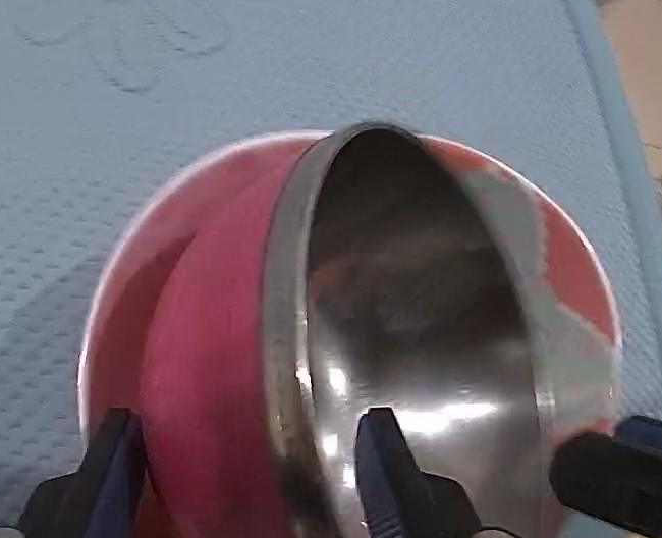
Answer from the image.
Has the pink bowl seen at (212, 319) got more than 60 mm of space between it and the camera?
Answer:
Yes
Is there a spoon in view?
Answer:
No, there is no spoon in view.
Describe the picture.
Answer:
A pink bowl with a shiny metal inside is tipped on its side in a wider red and pale patterned dish on a light blue textured cloth, with dark gripper fingers at the bottom edge.
